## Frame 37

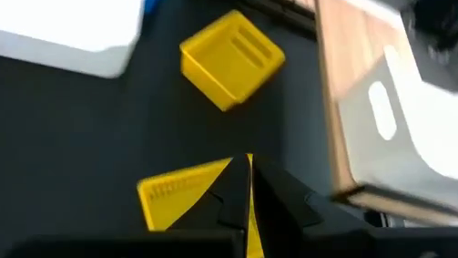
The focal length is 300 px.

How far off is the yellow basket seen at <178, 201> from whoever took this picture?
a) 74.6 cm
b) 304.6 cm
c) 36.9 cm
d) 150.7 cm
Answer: c
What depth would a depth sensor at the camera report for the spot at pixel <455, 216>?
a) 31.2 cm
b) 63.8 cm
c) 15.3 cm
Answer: a
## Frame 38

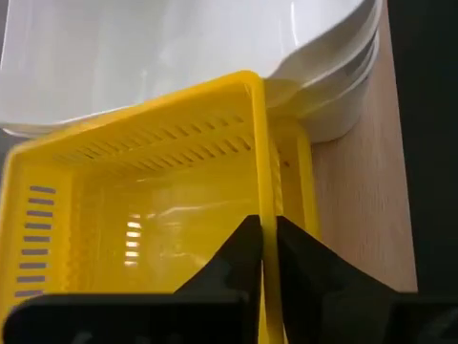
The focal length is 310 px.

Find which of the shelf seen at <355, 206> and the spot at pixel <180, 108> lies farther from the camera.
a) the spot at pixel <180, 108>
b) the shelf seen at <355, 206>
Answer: b
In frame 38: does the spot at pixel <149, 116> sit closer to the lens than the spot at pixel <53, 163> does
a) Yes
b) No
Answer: a
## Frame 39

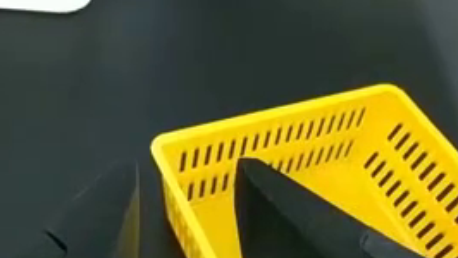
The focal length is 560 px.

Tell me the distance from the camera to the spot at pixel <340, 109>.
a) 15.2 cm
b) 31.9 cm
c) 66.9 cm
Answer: b
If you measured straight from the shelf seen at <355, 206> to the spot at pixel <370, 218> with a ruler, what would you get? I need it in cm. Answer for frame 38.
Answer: 1.2 cm
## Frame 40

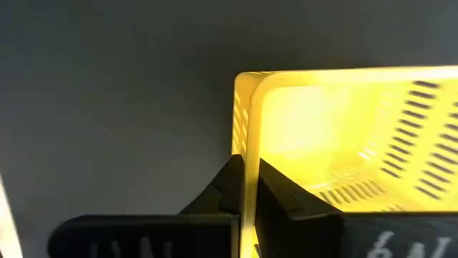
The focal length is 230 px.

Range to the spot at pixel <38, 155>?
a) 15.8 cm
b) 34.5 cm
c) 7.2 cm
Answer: a
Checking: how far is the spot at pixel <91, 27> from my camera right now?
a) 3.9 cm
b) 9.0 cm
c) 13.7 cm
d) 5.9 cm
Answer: c
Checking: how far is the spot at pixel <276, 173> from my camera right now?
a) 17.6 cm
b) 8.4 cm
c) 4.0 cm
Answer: b
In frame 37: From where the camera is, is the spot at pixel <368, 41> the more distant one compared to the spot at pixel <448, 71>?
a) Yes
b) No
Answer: b
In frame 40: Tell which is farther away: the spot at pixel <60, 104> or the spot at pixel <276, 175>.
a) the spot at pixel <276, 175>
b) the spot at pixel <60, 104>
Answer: b
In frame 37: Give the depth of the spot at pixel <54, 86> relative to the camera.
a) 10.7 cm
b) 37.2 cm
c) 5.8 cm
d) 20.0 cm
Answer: b
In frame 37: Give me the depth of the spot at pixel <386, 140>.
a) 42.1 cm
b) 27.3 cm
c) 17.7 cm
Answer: b
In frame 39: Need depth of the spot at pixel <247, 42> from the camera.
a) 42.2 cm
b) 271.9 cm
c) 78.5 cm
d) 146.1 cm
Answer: a
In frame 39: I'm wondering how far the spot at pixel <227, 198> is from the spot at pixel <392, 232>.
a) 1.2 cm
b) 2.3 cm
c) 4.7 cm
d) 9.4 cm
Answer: d
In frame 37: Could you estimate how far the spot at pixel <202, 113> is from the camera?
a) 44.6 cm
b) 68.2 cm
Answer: a
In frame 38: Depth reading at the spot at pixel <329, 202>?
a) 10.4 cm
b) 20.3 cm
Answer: b
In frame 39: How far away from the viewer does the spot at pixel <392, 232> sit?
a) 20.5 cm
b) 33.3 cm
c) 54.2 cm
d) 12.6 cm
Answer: b
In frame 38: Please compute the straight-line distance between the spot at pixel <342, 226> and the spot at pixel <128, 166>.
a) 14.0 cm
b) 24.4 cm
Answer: a
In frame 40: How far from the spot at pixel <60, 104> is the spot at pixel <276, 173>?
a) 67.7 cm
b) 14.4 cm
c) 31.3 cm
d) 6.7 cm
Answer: b
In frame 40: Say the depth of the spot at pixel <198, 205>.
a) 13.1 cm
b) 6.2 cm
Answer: b
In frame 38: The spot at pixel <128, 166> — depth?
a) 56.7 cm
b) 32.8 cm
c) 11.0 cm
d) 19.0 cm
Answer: d
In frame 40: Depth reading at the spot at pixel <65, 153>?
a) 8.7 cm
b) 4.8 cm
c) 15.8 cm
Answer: c
